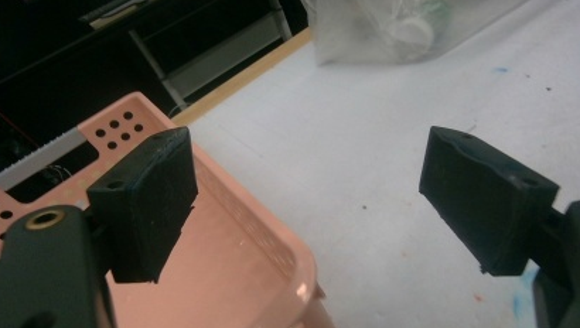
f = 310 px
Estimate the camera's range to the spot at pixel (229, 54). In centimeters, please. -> 170.7 centimeters
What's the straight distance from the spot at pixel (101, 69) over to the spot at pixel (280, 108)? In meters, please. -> 1.452 meters
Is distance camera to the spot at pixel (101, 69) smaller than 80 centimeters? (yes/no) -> no
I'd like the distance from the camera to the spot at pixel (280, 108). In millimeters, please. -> 348 millimeters
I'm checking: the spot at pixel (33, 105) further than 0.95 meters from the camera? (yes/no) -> yes
